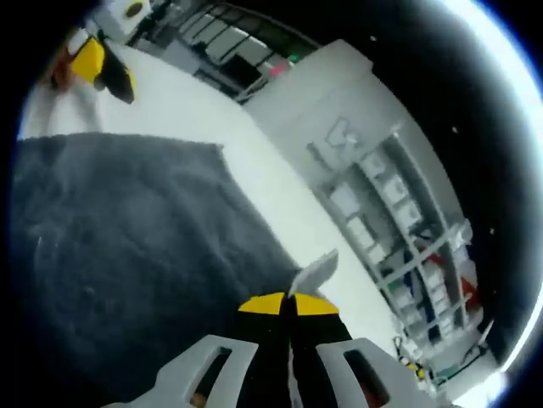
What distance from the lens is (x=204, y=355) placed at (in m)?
0.047

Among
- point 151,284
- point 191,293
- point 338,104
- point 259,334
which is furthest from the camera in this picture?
point 338,104

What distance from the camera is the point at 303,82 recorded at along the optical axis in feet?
6.898

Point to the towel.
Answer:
(126,247)

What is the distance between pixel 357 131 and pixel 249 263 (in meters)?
2.617

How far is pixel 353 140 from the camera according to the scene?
90.38 inches

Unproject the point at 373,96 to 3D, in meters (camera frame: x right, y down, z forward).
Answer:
(1.343, -1.701, 2.032)

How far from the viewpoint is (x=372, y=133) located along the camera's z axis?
2204mm

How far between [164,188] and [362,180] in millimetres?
2580

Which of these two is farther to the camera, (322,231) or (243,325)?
(322,231)

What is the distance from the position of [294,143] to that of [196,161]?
2437 millimetres

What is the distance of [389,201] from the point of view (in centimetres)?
175.1

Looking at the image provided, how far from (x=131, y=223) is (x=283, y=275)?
196 mm

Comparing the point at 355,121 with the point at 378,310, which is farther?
the point at 355,121

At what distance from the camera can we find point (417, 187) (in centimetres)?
188.2

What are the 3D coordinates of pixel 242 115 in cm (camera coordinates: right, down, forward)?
(-19.4, -45.2, 74.9)

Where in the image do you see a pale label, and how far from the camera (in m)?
(315, 272), 0.157 m

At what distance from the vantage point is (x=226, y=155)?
1.107ft

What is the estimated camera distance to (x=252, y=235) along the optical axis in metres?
0.237
